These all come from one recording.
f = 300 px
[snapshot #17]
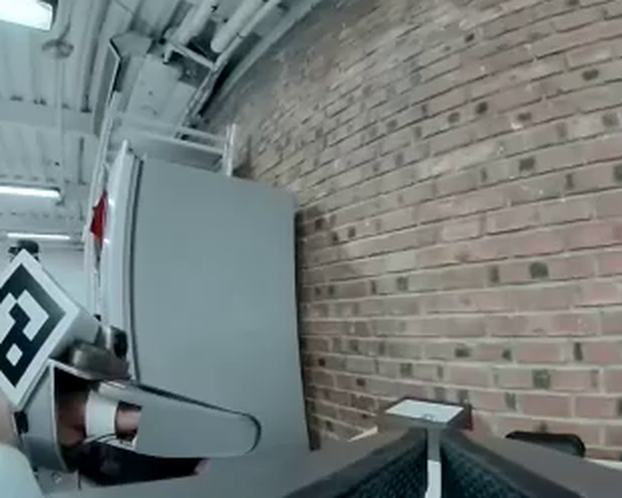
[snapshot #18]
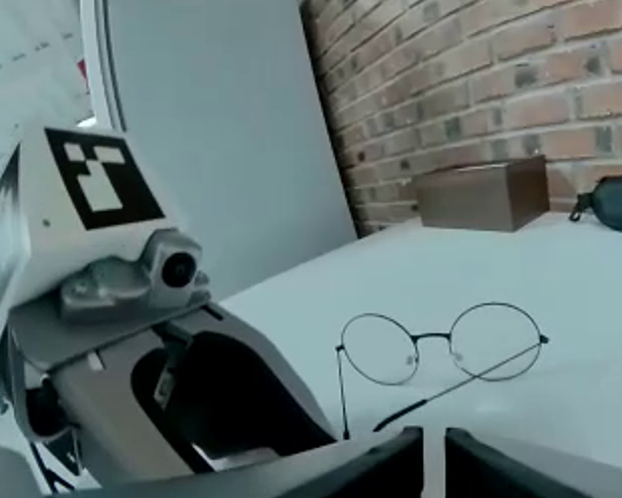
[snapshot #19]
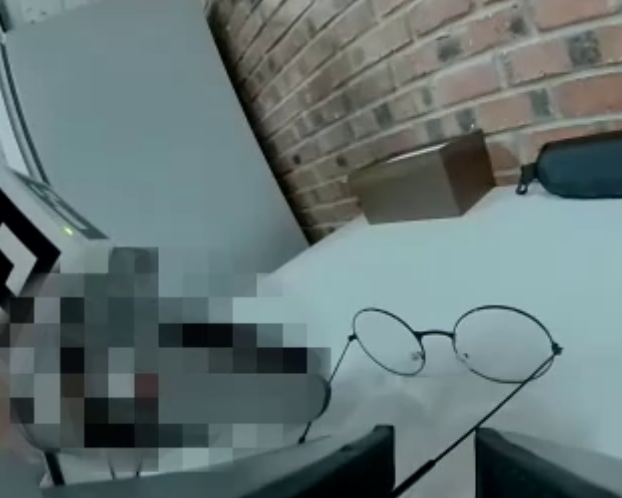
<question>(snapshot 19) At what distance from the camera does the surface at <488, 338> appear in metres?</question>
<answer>0.170 meters</answer>
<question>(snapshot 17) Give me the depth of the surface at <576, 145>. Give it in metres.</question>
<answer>0.440 meters</answer>
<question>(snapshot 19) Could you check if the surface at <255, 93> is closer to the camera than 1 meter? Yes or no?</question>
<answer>yes</answer>
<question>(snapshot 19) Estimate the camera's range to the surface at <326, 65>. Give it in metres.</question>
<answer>0.599 meters</answer>
